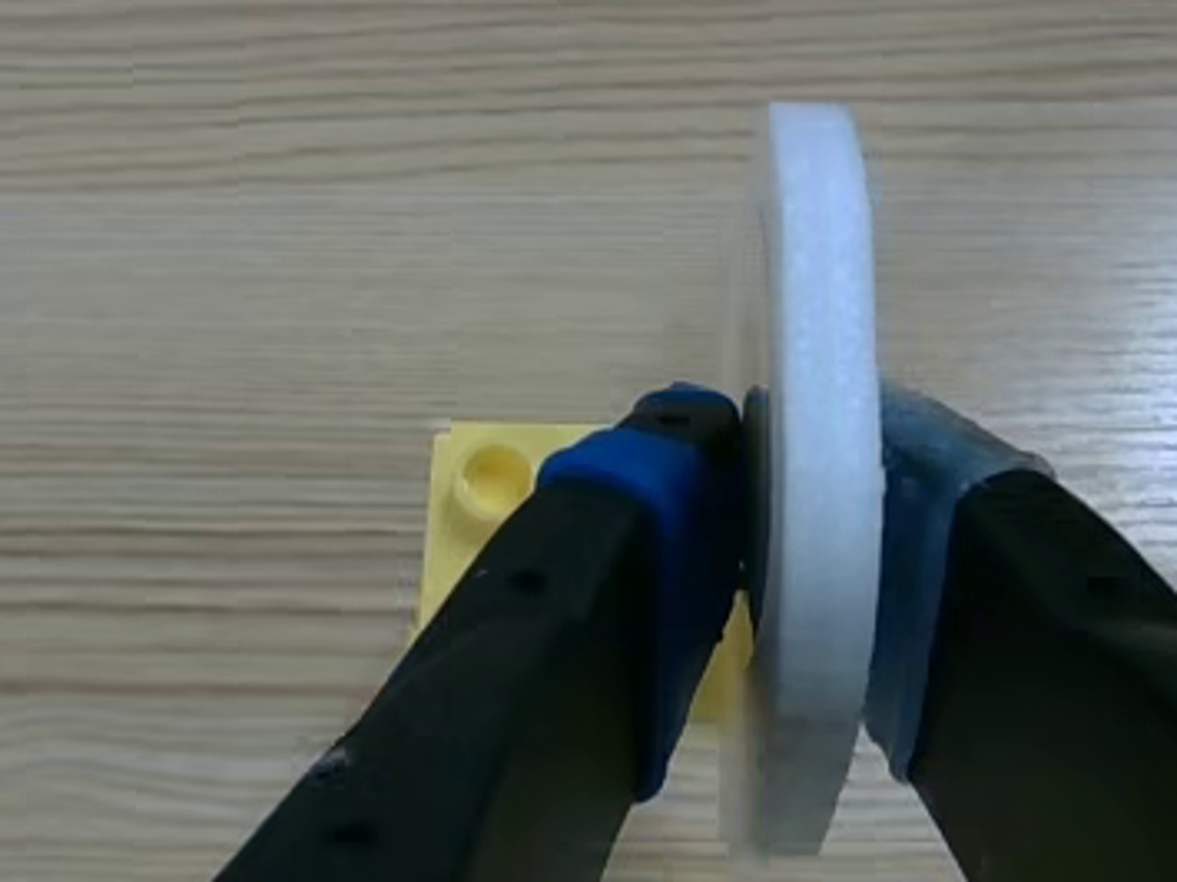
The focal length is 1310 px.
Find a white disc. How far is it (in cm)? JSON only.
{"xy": [813, 256], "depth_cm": 12.4}
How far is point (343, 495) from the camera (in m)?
0.209
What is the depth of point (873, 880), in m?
0.182
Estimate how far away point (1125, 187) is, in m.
0.222
